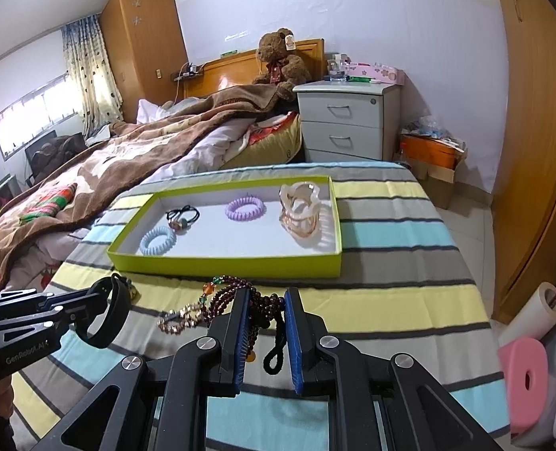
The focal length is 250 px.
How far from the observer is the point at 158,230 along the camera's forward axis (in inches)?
12.45

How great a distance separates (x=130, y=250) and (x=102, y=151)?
54.12 inches

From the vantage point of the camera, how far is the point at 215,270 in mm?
235

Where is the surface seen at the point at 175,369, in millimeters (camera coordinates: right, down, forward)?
(-30, 43, 59)

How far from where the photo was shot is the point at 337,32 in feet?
3.50

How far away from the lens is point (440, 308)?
17.7cm

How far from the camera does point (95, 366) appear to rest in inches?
6.34

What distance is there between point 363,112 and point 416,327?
0.90 metres

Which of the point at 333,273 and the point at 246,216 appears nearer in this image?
the point at 333,273

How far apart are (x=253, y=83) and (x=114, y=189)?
3.107 feet

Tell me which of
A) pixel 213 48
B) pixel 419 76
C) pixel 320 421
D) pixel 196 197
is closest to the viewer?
pixel 320 421

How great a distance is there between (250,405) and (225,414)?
2.0cm

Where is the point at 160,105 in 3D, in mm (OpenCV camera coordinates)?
(-1054, -1110, 1856)

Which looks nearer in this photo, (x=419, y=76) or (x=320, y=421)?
(x=320, y=421)

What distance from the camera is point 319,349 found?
0.241 feet

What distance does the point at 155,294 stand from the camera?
23.5cm

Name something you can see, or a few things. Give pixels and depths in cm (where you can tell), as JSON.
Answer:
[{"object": "rumpled bed", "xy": [126, 158]}, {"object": "grey nightstand", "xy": [346, 120], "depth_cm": 92.7}, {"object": "curtained window", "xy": [39, 114]}]

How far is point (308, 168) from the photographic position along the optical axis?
1.382 feet
